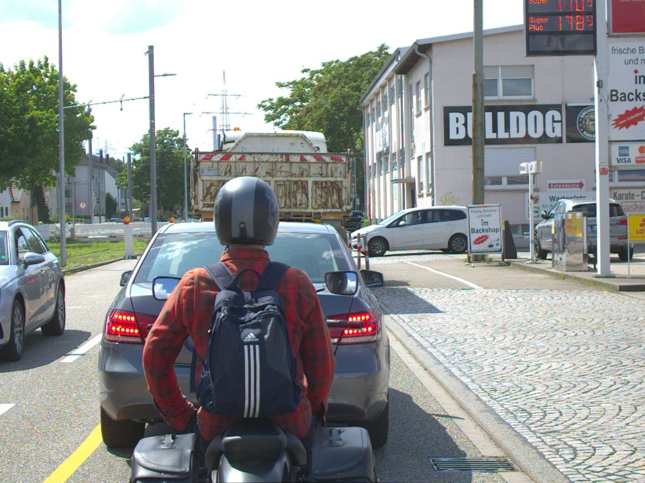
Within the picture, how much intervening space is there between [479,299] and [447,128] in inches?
1083

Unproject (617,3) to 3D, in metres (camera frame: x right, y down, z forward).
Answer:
(5.44, -4.37, 25.52)

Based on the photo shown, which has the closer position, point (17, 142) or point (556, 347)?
point (556, 347)

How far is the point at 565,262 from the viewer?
3322 centimetres

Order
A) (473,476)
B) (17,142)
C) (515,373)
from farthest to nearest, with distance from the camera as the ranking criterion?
1. (17,142)
2. (515,373)
3. (473,476)

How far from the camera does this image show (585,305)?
2079 centimetres

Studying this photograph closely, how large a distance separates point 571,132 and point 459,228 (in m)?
6.39

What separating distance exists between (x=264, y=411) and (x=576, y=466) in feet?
13.9

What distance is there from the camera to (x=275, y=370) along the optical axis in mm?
4581

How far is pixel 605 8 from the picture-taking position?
25.5m

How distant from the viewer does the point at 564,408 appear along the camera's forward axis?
10.5 meters

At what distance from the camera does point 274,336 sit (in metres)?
4.61

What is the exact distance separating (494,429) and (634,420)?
0.99m

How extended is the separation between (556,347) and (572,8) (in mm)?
12127

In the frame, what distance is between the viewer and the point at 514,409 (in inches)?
418

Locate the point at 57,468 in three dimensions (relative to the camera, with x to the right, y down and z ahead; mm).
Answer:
(-1612, 1372, 8370)

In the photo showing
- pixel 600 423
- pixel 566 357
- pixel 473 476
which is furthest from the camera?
pixel 566 357

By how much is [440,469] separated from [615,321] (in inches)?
373

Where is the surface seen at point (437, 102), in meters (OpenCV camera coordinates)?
(4.40, -5.26, 52.70)

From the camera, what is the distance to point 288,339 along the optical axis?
4611 millimetres

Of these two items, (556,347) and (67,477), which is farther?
(556,347)

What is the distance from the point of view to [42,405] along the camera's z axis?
11.2 m

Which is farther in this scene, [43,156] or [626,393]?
[43,156]
